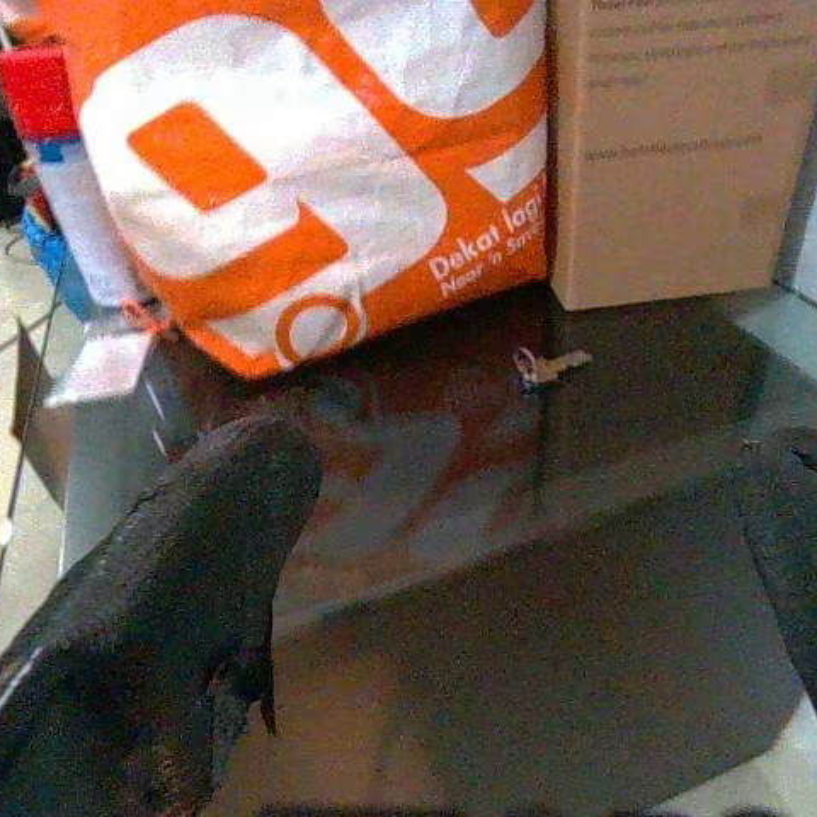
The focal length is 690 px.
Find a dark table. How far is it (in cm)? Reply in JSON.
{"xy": [688, 445], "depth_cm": 41.5}
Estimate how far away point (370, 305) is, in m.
0.481
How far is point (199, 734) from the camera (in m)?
0.069
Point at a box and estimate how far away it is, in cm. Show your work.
Position in the image: (688, 137)
Endpoints: (555, 154), (802, 154)
Apparent size = 802 - 555 = 247 px
Real size ≈ 18.0 cm
Distance = focal length × real size / apparent size = 690 × 18.0 / 247 = 50.3 cm
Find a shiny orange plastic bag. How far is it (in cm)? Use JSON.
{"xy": [314, 154], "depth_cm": 41.4}
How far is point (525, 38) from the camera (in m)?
0.438
